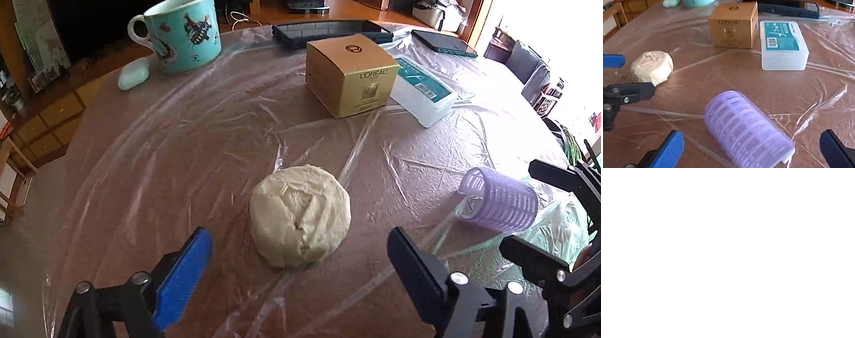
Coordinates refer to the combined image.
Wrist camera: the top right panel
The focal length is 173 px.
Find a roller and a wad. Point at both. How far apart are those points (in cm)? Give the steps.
Roller: pixel (746, 135), depth: about 11.4 cm
Wad: pixel (652, 67), depth: about 17.6 cm
Offset in the image plane: about 12.5 cm
Depth offset = 17.6 - 11.4 = 6.2 cm
Distance = sqrt(offset in the image plane^2 + depth offset^2) = sqrt(12.5^2 + 6.2^2) = 14.0 cm
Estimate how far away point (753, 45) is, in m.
0.236
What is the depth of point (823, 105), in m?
0.166
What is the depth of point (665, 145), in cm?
8.7
